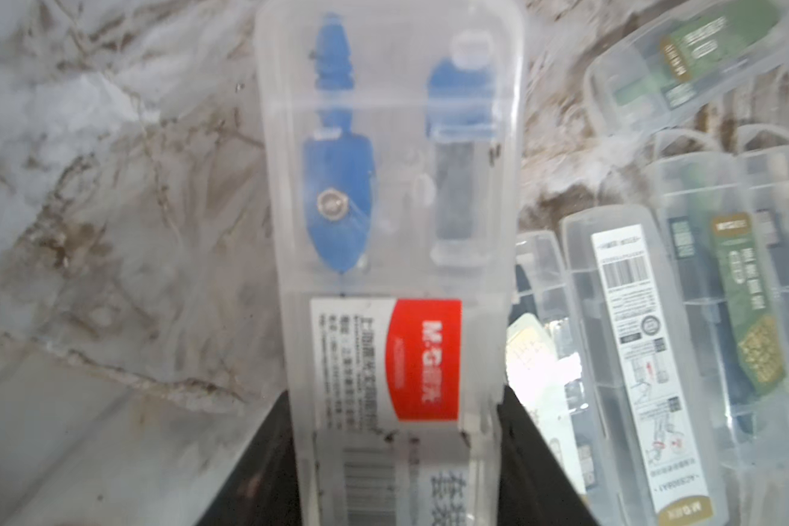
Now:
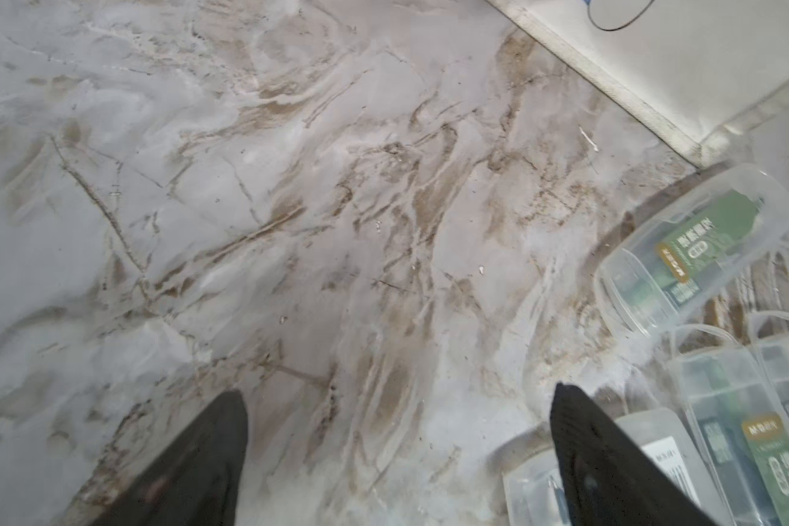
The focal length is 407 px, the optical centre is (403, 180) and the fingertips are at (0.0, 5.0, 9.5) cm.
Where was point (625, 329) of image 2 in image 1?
[610, 130]
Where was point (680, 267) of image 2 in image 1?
[681, 65]
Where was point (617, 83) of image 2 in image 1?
out of view
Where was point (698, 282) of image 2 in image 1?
[696, 88]
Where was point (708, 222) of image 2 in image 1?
[722, 20]
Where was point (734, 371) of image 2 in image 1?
[714, 177]
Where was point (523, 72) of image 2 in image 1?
out of view
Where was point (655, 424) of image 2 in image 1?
[624, 216]
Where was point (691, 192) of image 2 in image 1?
out of view
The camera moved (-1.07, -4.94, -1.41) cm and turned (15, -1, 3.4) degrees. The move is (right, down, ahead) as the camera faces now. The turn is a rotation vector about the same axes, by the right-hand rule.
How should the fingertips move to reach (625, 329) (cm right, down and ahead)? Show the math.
In image 1: (610, 130)
Lens distortion: small, but non-square pixels can throw off triangulation
Depth ~ 20.7 cm
Right of the camera ~ 11.4 cm
Down from the camera ~ 7.1 cm
Offset = (right, down, depth) - fingertips = (11.4, 7.1, 20.7) - (0.0, 5.0, 9.5) = (11.4, 2.1, 11.2) cm
Would the fingertips close on that exact spot? no
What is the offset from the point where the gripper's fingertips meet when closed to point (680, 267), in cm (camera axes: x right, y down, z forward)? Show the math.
In image 1: (681, 65)
Lens distortion: small, but non-square pixels can throw off triangulation
Depth ~ 21.1 cm
Right of the camera ~ 14.4 cm
Down from the camera ~ 4.2 cm
Offset = (right, down, depth) - fingertips = (14.4, 4.2, 21.1) - (0.0, 5.0, 9.5) = (14.4, -0.8, 11.6) cm
Would the fingertips close on that exact spot? no
